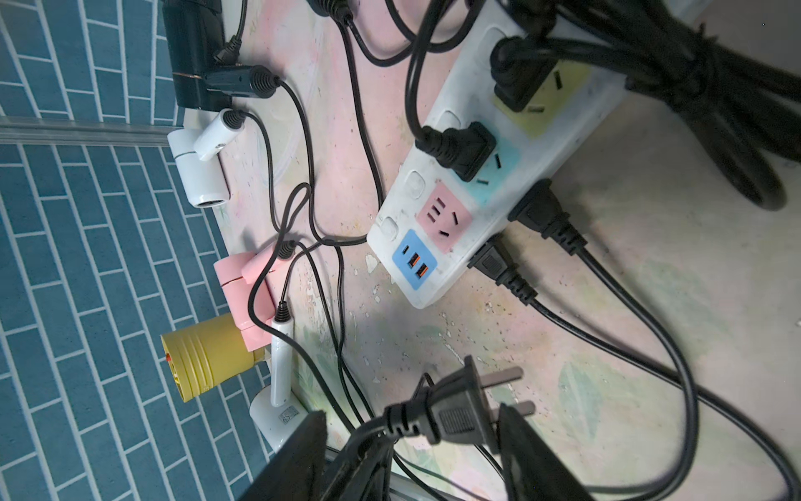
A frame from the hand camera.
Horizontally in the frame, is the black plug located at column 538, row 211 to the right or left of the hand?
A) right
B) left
A) right
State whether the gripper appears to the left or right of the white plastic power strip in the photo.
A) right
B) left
B) left
